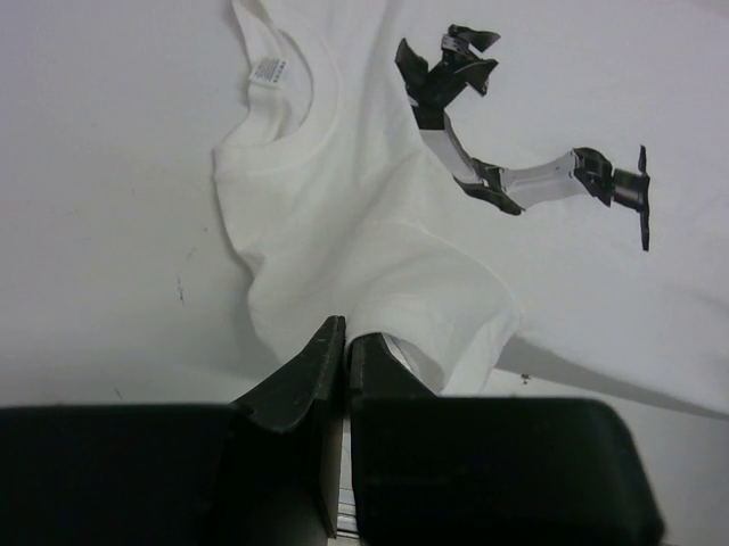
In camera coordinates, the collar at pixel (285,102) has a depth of 375 millimeters.
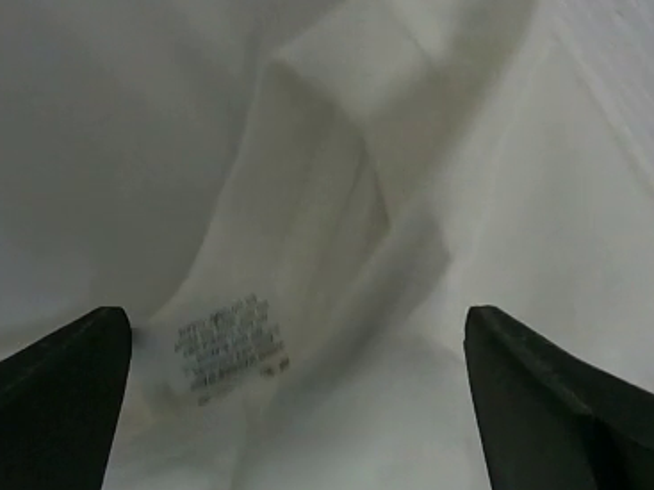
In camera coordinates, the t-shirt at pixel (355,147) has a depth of 169 millimeters.
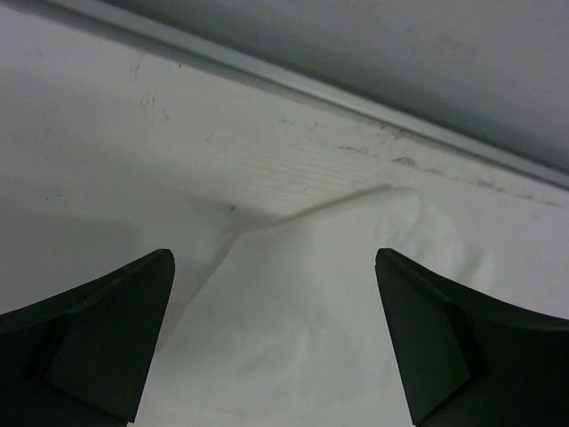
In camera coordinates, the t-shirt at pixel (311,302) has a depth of 211 millimeters.
